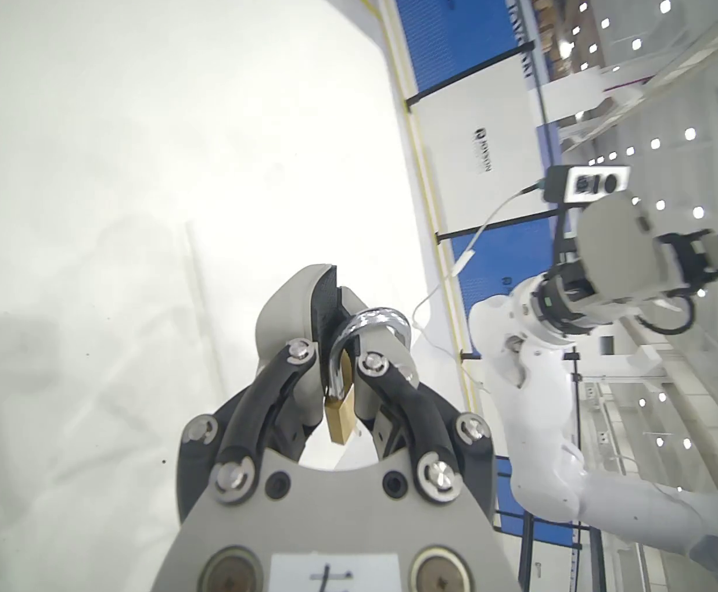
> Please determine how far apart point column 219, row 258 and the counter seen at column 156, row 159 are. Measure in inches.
3.1
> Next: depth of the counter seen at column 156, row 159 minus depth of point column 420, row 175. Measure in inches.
-108.7
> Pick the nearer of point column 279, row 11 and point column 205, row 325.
point column 205, row 325
